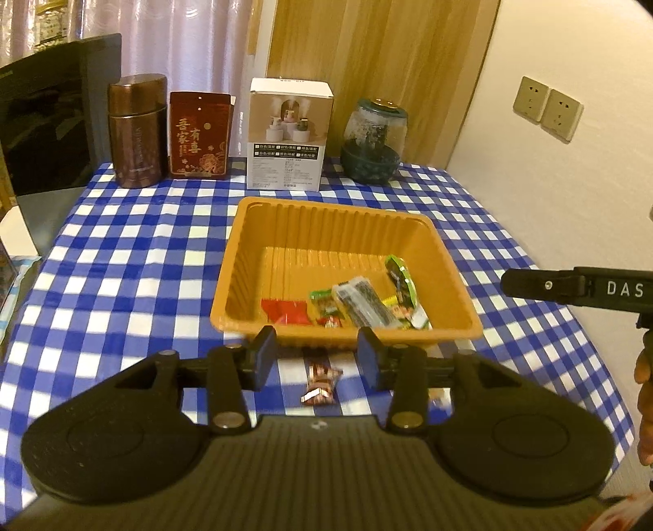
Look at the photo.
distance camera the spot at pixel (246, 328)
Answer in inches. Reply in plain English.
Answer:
The distance from the camera to the spot at pixel (246, 328) is 9.8 in.
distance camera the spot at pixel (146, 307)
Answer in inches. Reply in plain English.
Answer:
The distance from the camera to the spot at pixel (146, 307) is 12.1 in.
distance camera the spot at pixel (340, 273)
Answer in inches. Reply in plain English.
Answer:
The distance from the camera to the spot at pixel (340, 273) is 16.2 in.
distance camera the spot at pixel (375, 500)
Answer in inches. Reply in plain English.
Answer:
The distance from the camera to the spot at pixel (375, 500) is 1.5 in.
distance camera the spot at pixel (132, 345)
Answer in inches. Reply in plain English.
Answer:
The distance from the camera to the spot at pixel (132, 345) is 10.6 in.
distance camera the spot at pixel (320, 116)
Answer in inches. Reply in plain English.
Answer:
The distance from the camera to the spot at pixel (320, 116) is 18.0 in.
